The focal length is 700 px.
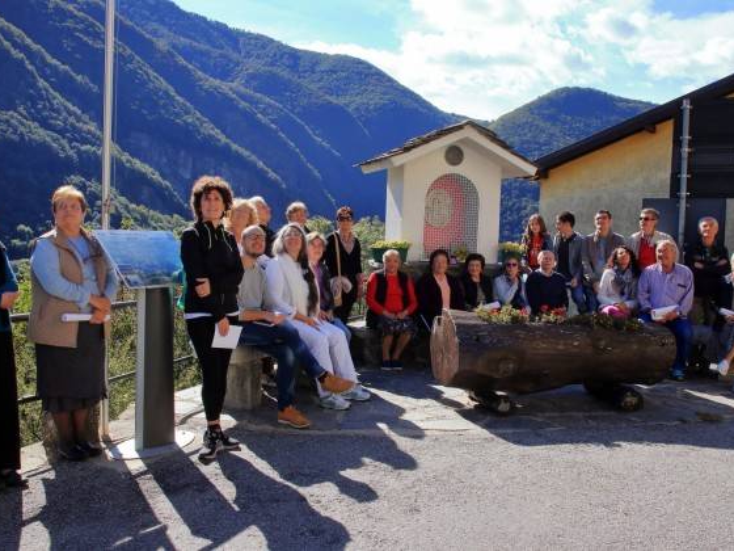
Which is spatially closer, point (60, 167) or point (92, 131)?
point (60, 167)

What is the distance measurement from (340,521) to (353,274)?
15.3ft

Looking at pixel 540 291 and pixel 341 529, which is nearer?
pixel 341 529

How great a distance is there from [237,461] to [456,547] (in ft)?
5.90

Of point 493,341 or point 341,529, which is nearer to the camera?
point 341,529

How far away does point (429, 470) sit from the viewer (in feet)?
15.0

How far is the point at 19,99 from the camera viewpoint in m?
68.9

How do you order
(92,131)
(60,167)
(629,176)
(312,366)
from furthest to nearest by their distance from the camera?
(92,131) > (60,167) > (629,176) > (312,366)

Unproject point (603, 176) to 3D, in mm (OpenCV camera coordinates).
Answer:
(5774, -2415, 17082)

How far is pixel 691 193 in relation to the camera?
8.45m

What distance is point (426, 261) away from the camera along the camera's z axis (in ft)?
29.9

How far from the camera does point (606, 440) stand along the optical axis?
211 inches

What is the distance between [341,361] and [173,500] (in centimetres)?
240

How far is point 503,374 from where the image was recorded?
588 centimetres

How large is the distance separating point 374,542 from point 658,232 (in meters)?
6.00

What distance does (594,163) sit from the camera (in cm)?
1727

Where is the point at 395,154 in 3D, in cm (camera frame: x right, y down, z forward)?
(35, -152, 879)

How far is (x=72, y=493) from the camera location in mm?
4065

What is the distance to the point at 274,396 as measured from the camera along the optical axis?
6426 mm

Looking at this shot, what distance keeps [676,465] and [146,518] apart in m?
3.44

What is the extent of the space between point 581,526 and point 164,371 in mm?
2899

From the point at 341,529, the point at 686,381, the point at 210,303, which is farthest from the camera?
the point at 686,381

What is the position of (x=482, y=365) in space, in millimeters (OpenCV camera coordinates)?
(964, 746, 5828)
